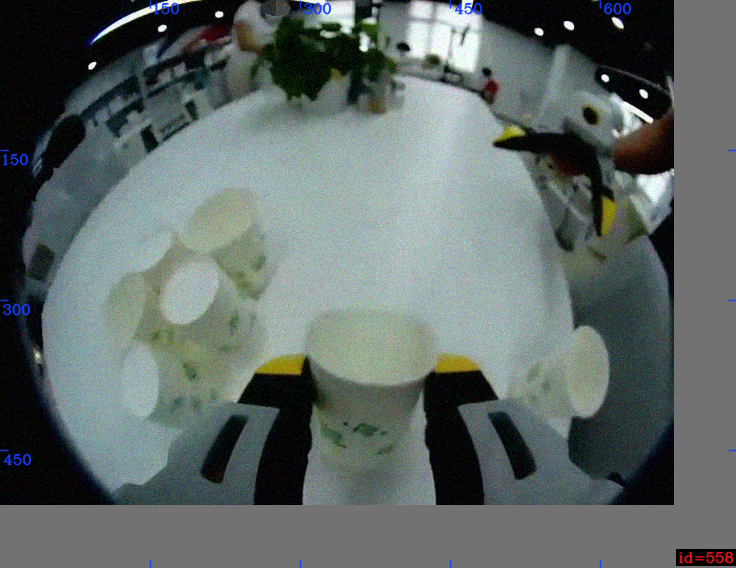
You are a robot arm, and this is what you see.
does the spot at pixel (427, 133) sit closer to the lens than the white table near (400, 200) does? no
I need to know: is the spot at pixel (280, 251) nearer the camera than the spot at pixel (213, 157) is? yes
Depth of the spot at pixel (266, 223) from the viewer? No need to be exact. 26 cm
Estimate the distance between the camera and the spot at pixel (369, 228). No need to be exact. 26 cm
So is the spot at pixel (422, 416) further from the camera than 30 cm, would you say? no
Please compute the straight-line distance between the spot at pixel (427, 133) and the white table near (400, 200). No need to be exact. 30 cm
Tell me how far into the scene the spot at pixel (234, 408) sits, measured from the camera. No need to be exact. 6 cm
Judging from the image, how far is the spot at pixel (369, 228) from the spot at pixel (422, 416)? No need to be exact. 20 cm
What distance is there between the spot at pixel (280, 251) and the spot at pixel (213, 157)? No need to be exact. 36 cm
